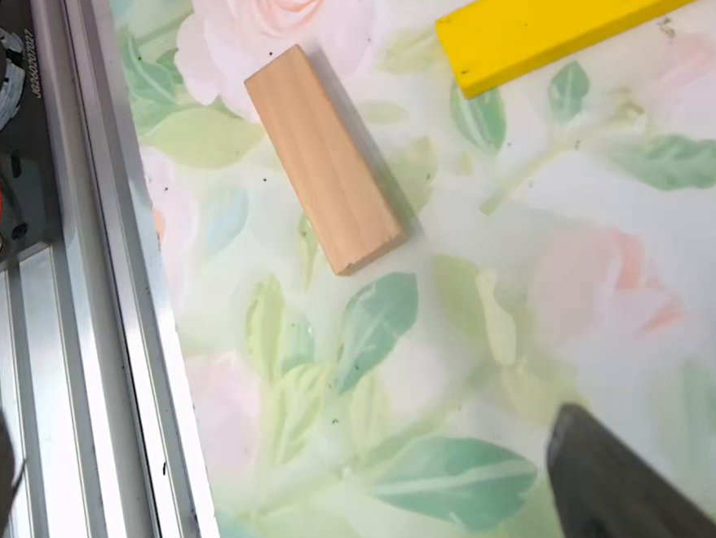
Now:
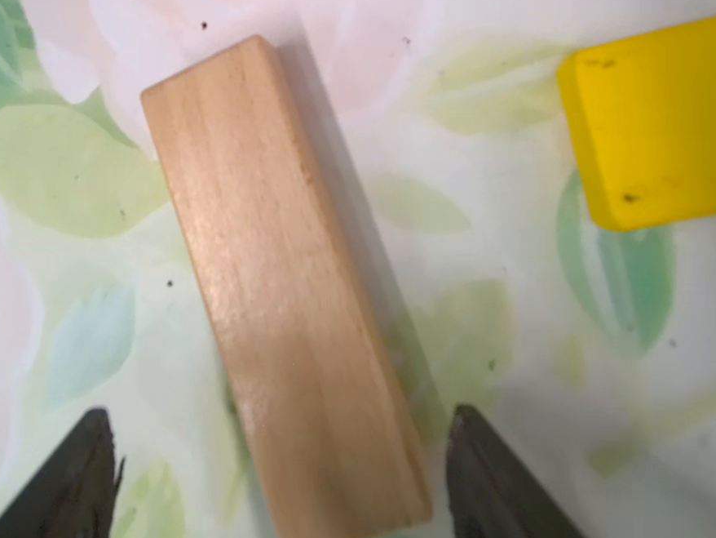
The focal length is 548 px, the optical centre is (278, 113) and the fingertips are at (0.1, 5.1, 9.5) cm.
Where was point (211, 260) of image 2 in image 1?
[286, 145]
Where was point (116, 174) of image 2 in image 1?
[232, 133]
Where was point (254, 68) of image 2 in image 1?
[298, 59]
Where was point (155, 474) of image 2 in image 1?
[266, 279]
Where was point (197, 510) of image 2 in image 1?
[290, 291]
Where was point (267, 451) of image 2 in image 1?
[322, 225]
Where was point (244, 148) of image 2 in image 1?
[296, 95]
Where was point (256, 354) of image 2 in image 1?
[311, 182]
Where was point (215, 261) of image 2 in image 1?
[289, 152]
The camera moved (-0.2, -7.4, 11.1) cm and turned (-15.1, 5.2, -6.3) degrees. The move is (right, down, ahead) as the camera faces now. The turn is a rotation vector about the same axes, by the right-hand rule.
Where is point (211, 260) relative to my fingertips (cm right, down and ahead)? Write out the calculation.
Match in image 1: (286, 145)
Lens distortion: small
Without the rotation = (286, 145) rotated by (15.1, -5.2, 6.3) degrees = (240, -3)
Disparity in y = -3 - 260 = -263 px
Pixels from centre = -3 - 113 = -116 px
Depth = (focal length * move down - pixels from centre * move ahead) / disparity = (548 * (-7.4) - (-116) * 11.1) / (-263) = (-4055.2 - (-1287.6)) / (-263) = -2767.6 / (-263) = 10.5 cm
Right of the camera: about -1.3 cm
Down from the camera: about 2.6 cm
Offset = (right, down, depth) - fingertips = (-1.3, 2.6, 10.5) - (0.1, 5.1, 9.5) = (-1.4, -2.5, 1.0) cm
Between the fingers? no
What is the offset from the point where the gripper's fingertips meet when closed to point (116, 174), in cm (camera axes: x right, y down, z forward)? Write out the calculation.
Match in image 1: (232, 133)
Lens distortion: small
Without the rotation = (232, 133) rotated by (15.1, -5.2, 6.3) degrees = (185, -22)
Disparity in y = -22 - 174 = -196 px
Pixels from centre = -22 - 113 = -135 px
Depth = (focal length * move down - pixels from centre * move ahead) / disparity = (548 * (-7.4) - (-135) * 11.1) / (-196) = (-4055.2 - (-1498.5)) / (-196) = -2556.7 / (-196) = 13.0 cm
Right of the camera = (x - centre x) * depth / focal length = (116 - 278) * 13.0 / 548 = -3.8 cm
Down from the camera = (y - centre y) * depth / focal length = (174 - 113) * 13.0 / 548 = 1.4 cm
Offset = (right, down, depth) - fingertips = (-3.8, 1.4, 13.0) - (0.1, 5.1, 9.5) = (-3.9, -3.7, 3.5) cm
Between the fingers? no
